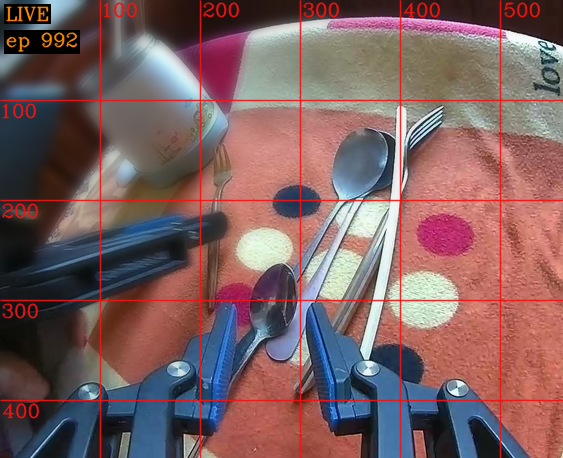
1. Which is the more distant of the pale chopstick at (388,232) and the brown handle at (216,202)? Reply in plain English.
Of the pale chopstick at (388,232) and the brown handle at (216,202), the one with the larger depth is the brown handle.
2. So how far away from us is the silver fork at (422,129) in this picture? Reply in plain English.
The silver fork at (422,129) appears at a camera distance of 18.4 centimetres.
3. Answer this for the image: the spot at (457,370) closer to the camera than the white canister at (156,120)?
yes
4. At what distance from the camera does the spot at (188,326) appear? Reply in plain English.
The range from the camera to the spot at (188,326) is 18.7 centimetres.
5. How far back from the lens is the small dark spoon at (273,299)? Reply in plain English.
In camera coordinates, the small dark spoon at (273,299) has a depth of 15.6 centimetres.
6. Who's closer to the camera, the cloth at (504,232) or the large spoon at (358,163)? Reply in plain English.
Comparing how far the cloth at (504,232) and the large spoon at (358,163) are from the camera, the nearer is the cloth.
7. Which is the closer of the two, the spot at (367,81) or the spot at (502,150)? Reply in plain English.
Measured from the camera, the closer of the spot at (367,81) and the spot at (502,150) is the spot at (502,150).
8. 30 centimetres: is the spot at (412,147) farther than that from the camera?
no
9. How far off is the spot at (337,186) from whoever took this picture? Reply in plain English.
Looking through the camera, the spot at (337,186) is about 19.9 centimetres away.
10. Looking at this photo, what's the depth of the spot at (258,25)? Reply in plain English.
Relative to the camera, the spot at (258,25) sits at a depth of 95.2 centimetres.
